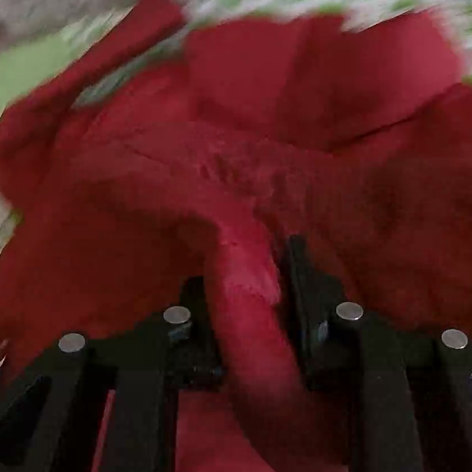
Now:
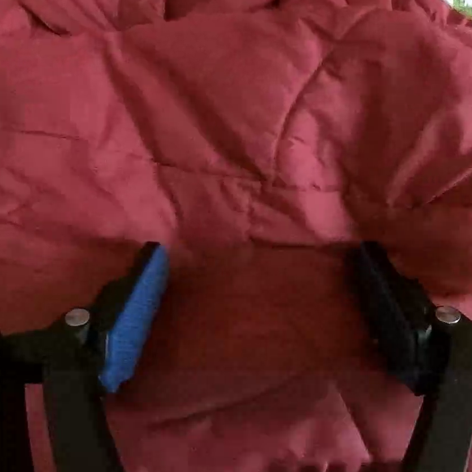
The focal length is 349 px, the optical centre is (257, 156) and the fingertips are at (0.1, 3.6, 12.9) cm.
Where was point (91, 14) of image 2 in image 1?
[255, 110]
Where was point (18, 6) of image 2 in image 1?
[178, 88]
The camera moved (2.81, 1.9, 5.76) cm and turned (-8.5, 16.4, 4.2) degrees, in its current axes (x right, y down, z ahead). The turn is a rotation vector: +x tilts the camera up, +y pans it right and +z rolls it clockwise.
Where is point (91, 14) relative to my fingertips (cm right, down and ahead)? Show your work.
Same point in image 1: (255, 110)
Lens distortion: too large to triangulate
Depth by eye ≈ 20.5 cm
Right of the camera ≈ -11.3 cm
Down from the camera ≈ -9.7 cm
From the fingertips = (right, down, depth) − fingertips = (-11.3, -9.7, 20.5) − (0.1, 3.6, 12.9) = (-11.4, -13.3, 7.6) cm
If I closed now, would that point be between the fingertips? no
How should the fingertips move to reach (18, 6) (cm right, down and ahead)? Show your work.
Same point in image 1: (178, 88)
Lens distortion: too large to triangulate
Depth by eye ≈ 21.3 cm
Right of the camera ≈ -19.2 cm
Down from the camera ≈ -12.1 cm
From the fingertips = (right, down, depth) − fingertips = (-19.2, -12.1, 21.3) − (0.1, 3.6, 12.9) = (-19.3, -15.7, 8.4) cm
If I closed now, would that point be between the fingertips? no
